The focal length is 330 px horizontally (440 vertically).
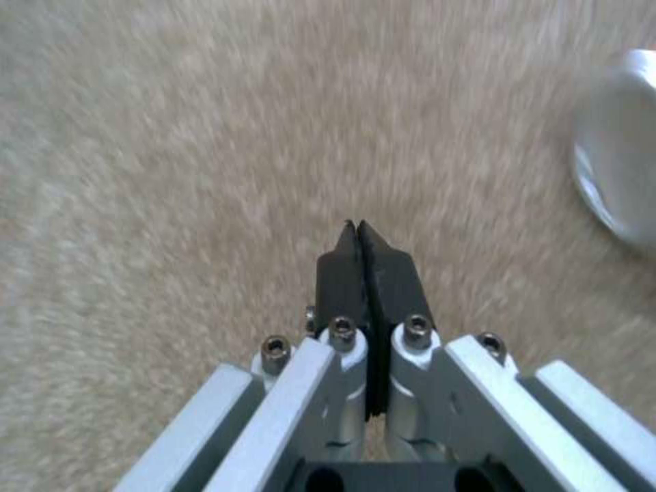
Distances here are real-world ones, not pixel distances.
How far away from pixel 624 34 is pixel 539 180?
0.108 meters

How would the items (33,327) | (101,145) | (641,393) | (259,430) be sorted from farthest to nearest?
(101,145), (33,327), (641,393), (259,430)

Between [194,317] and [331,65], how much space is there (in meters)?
0.158

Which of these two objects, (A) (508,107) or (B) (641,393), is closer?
(B) (641,393)

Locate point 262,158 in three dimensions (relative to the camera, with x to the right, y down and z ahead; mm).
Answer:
(-44, -41, 217)

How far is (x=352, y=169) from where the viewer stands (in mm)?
204

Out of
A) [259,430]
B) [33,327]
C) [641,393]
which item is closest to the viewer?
[259,430]

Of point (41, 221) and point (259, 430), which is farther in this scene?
point (41, 221)

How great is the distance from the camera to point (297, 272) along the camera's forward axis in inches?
7.28

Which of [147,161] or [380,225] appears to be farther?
[147,161]

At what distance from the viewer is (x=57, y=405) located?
17.7 centimetres

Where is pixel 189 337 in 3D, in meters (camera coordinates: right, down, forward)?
(-0.076, 0.039, 0.180)

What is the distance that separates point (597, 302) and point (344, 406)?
143 mm

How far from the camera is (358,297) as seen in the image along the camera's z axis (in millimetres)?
103

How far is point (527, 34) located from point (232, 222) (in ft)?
0.716

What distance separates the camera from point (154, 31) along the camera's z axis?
283mm

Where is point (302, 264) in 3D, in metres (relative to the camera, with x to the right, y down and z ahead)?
(-0.015, 0.009, 0.187)

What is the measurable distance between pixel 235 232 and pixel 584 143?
20.6 cm

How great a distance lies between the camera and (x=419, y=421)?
9.1 centimetres

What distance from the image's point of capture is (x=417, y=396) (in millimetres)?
89

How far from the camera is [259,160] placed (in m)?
0.217

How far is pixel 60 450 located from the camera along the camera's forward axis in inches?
6.63

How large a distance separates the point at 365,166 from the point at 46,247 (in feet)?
0.695
